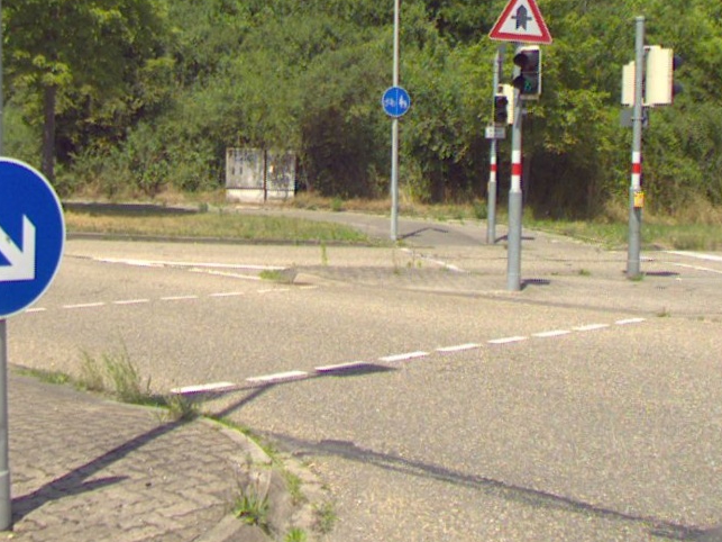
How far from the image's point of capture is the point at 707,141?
109 feet

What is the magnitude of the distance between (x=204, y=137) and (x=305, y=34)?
4.70 meters

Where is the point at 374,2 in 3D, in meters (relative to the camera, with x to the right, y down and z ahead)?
(0.40, -8.52, 36.81)

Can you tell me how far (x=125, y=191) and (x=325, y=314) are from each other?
21.2 meters

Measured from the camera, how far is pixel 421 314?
1177 centimetres

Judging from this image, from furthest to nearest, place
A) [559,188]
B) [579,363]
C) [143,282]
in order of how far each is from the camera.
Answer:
[559,188] > [143,282] > [579,363]

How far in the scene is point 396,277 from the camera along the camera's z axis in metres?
15.5

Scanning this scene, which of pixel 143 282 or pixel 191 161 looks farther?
pixel 191 161

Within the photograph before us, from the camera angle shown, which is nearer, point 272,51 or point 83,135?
point 83,135

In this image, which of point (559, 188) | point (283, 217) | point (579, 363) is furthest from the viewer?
point (559, 188)

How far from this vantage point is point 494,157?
32.2 m

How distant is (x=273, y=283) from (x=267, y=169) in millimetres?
16969

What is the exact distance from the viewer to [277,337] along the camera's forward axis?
9.92m

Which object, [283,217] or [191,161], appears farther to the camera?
[191,161]

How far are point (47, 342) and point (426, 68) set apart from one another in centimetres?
2299

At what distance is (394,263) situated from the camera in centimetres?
1819

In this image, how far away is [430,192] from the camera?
31920 millimetres

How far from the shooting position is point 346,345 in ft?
31.7

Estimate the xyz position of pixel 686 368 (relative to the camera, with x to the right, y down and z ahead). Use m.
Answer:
(2.43, 0.69, 9.03)

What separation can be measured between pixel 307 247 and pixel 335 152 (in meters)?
10.0

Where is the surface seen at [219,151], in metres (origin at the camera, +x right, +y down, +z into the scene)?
(-4.21, -3.38, 32.59)

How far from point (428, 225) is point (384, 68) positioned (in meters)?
5.82

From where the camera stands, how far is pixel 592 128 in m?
29.9
